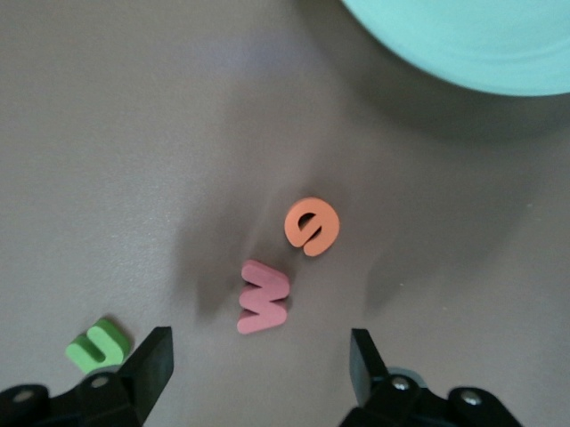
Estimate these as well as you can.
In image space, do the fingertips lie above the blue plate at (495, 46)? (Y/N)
N

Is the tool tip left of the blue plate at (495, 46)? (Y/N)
Y

